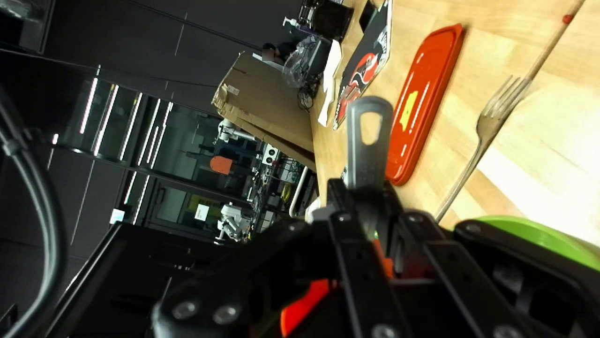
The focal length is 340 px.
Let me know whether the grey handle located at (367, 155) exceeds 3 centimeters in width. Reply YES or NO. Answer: NO
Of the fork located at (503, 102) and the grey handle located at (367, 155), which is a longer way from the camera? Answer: The fork
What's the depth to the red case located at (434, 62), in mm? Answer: 488 millimeters
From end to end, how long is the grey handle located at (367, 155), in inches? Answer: 1.5 inches
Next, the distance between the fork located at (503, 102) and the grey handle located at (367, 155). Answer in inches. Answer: 10.5 inches
